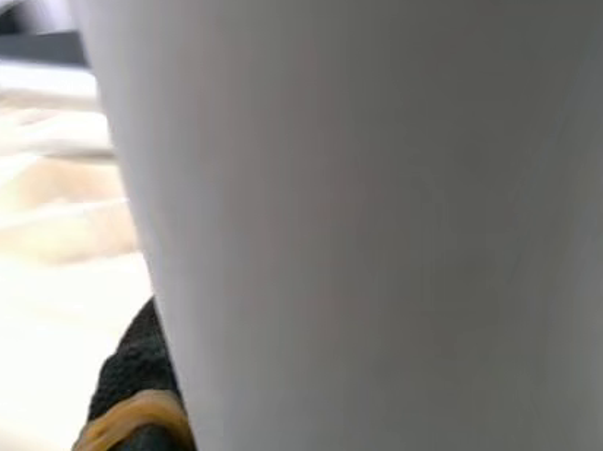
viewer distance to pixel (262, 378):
6 centimeters
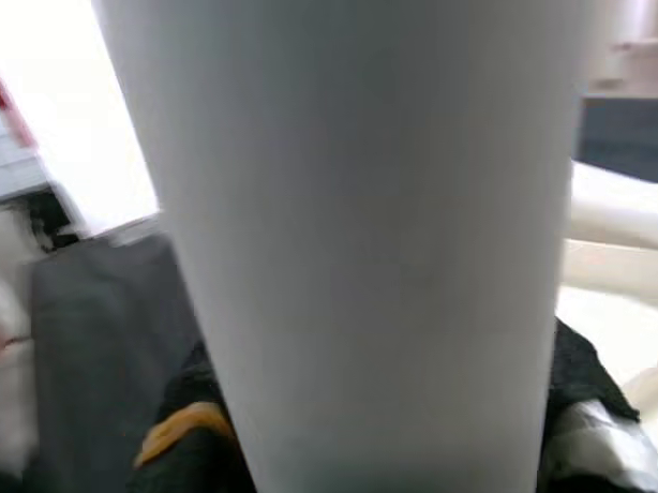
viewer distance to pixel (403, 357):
6 centimeters
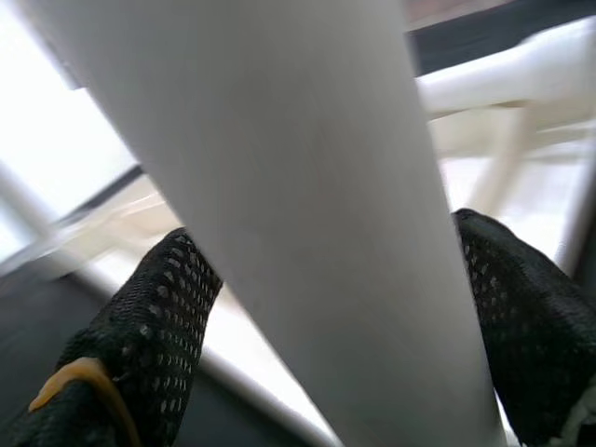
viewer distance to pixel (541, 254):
7 centimeters
